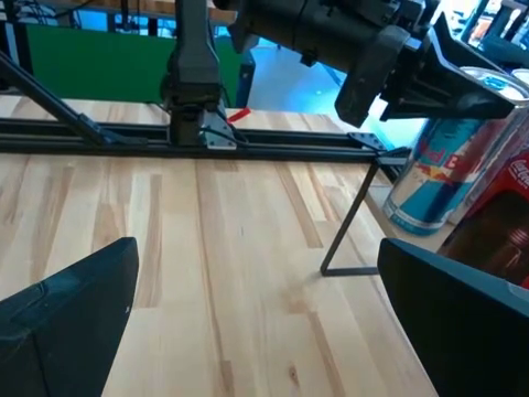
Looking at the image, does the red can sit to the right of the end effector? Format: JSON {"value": true}
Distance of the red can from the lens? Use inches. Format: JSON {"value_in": 8.5}
